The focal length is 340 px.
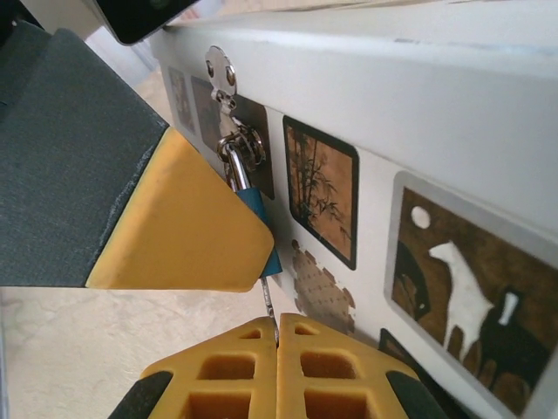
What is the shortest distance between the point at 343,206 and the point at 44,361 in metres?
0.36

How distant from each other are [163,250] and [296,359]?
0.03m

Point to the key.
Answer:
[268, 298]

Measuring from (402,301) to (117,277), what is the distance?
0.05 meters

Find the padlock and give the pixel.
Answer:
[253, 202]

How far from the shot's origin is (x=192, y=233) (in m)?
0.07

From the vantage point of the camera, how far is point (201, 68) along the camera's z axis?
4.51 inches

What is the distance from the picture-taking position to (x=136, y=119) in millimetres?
68

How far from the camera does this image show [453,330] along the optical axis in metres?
0.05

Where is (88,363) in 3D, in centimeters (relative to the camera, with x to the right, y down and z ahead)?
(-15.8, 13.0, 28.5)

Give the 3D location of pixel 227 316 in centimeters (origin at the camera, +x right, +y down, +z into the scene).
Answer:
(-3.5, 7.9, 24.7)

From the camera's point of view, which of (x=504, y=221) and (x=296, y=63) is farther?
(x=296, y=63)

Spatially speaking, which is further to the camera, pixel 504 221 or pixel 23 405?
pixel 23 405

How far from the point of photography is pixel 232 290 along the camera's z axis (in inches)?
3.29

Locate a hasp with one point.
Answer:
(222, 74)

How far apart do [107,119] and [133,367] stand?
0.25 m

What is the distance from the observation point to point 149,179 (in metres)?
0.07

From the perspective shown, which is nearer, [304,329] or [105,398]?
[304,329]

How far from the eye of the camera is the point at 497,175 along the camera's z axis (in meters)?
0.04

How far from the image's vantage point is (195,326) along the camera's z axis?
25.5cm
